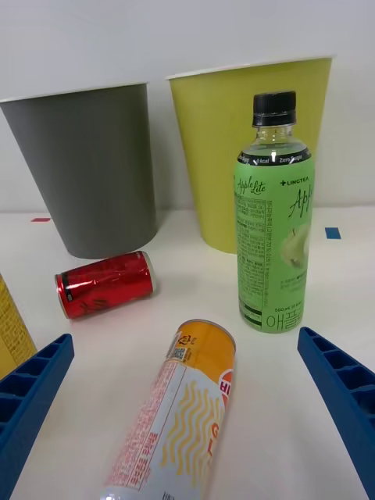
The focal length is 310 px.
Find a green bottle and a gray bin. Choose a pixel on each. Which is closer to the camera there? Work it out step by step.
Green bottle: pixel (273, 219), depth: about 23.6 cm
Gray bin: pixel (94, 168), depth: about 39.8 cm
Compare the depths: 23.6 < 39.8
Closer to the camera: green bottle
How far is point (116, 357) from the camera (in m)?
0.291
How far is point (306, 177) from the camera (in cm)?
22.5
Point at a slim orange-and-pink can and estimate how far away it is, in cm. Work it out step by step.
Position in the image: (178, 412)
Edge pixels: (143, 405), (218, 437)
Span in the image = sqrt((218 - 143)^2 + (437 - 405)^2) = 82 px
Physical span: about 5.0 cm
Depth = focal length * physical span / span in the image = 310 * 5.0 / 82 = 18.9 cm
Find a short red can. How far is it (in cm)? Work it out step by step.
Position in the image: (105, 283)
Edge pixels: (59, 299), (152, 270)
Span in the image = sqrt((152 - 59)^2 + (299 - 270)^2) = 97 px
Physical span: about 10.1 cm
Depth = focal length * physical span / span in the image = 310 * 10.1 / 97 = 32.3 cm
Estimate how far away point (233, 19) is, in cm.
43.1
